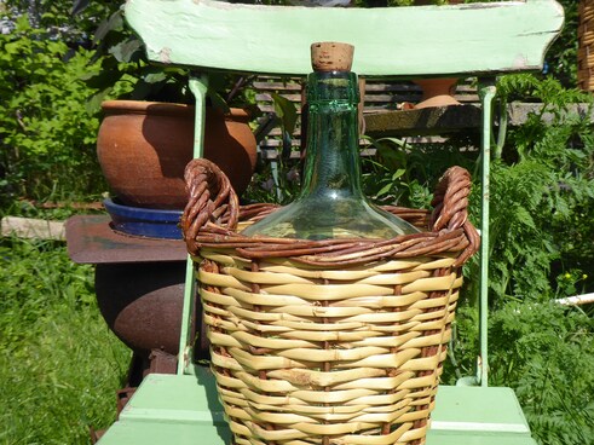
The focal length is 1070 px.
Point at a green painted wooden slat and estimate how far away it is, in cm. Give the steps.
Pixel: (207, 404)
Endpoints: (131, 400), (523, 415)
Apparent span = sqrt((523 - 131)^2 + (415 - 400)^2) = 392 px
Actual span ≈ 40.5 cm
Depth = focal length * actual span / apparent span = 1070 * 40.5 / 392 = 110.5 cm
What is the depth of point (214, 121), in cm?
149.4
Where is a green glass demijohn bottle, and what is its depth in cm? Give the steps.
Pixel: (330, 163)
Endpoints: (330, 238), (333, 42)
Apparent span = sqrt((333 - 330)^2 + (238 - 42)^2) = 196 px
Actual span ≈ 17.3 cm
Depth = focal length * actual span / apparent span = 1070 * 17.3 / 196 = 94.4 cm
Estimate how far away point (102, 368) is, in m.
1.842
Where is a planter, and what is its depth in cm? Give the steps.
Pixel: (167, 150)
Endpoints: (98, 154), (255, 145)
Apparent span = sqrt((255 - 98)^2 + (154 - 145)^2) = 157 px
Actual span ≈ 21.9 cm
Depth = focal length * actual span / apparent span = 1070 * 21.9 / 157 = 149.3 cm
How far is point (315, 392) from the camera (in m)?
0.865
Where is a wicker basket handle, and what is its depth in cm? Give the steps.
Pixel: (207, 200)
Endpoints: (197, 250), (211, 161)
Apparent span = sqrt((211 - 197)^2 + (250 - 161)^2) = 90 px
Actual span ≈ 8.2 cm
Depth = focal length * actual span / apparent span = 1070 * 8.2 / 90 = 97.5 cm
